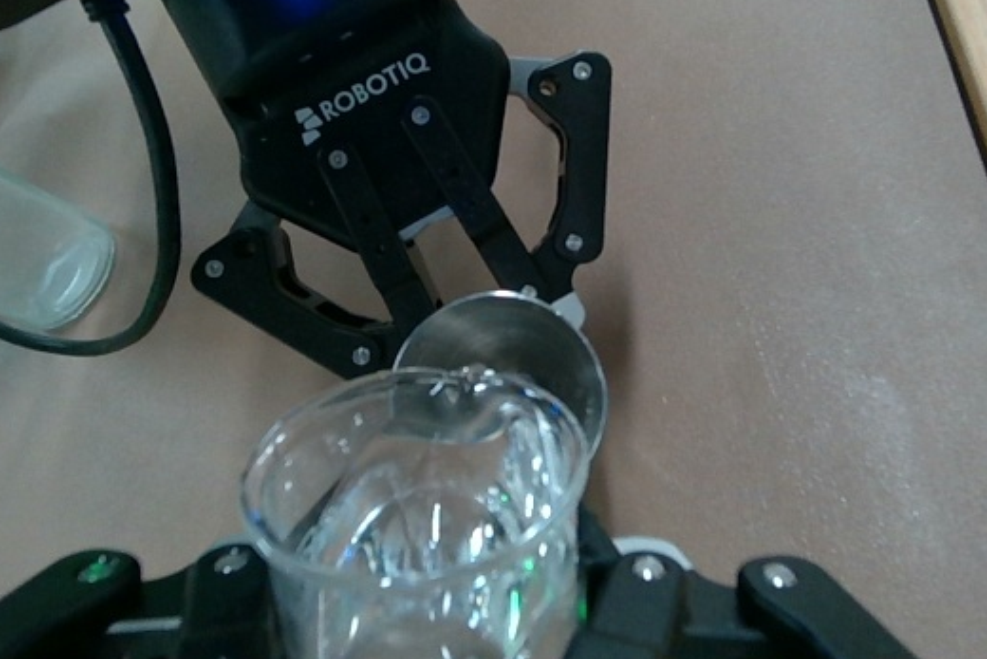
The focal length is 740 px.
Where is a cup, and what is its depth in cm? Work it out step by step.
Position in the image: (500, 329)
Endpoints: (428, 317), (606, 394)
Size in the image = √((606 - 428)² + (394 - 317)²) = 194 px
Actual size ≈ 4.7 cm
Depth = focal length × actual size / size in the image = 740 × 4.7 / 194 = 17.9 cm
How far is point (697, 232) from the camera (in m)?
0.29
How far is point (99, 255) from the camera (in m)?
0.42
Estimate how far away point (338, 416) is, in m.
0.14
